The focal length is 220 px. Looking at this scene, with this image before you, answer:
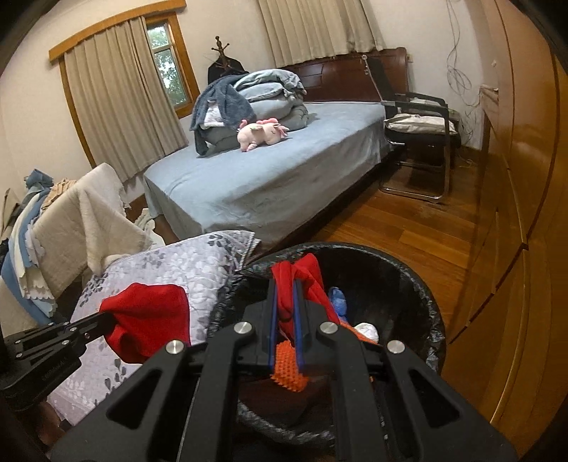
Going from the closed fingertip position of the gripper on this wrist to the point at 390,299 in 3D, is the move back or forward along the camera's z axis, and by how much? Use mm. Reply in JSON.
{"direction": "forward", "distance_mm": 193}

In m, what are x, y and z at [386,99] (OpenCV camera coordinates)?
(0.597, -0.791, 1.011)

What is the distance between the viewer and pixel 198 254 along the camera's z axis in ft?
1.607

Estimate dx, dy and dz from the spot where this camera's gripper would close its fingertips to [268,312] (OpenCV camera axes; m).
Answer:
(-0.008, -0.001, -0.038)

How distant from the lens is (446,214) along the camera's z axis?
1058mm

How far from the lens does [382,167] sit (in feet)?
5.174

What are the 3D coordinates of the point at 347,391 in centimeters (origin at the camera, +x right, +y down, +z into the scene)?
(1.8, 4.5, 4.9)

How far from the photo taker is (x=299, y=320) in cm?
8.7

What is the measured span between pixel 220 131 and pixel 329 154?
80.3 cm

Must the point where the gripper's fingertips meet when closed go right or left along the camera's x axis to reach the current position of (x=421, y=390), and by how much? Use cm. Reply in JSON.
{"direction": "right", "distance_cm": 4.6}

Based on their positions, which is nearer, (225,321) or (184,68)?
(225,321)

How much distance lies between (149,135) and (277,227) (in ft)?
7.336

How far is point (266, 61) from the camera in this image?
7.657ft

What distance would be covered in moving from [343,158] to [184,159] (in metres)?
1.270

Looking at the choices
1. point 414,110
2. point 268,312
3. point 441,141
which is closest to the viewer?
point 268,312

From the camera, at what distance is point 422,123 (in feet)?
3.167

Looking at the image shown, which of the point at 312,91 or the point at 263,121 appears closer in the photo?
the point at 263,121

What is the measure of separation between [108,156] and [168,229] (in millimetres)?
1297

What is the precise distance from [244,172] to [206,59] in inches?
99.45

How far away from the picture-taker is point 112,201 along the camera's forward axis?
98.5 cm

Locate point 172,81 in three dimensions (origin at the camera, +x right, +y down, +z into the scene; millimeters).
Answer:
(-1474, -1990, 2055)

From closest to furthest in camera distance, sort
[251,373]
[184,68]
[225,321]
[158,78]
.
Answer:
1. [251,373]
2. [225,321]
3. [158,78]
4. [184,68]

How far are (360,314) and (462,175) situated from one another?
5.754ft

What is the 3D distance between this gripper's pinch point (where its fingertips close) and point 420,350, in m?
0.229

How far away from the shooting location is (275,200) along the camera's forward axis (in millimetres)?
922

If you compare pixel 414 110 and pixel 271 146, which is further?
pixel 414 110

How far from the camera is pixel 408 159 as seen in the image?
5.360ft
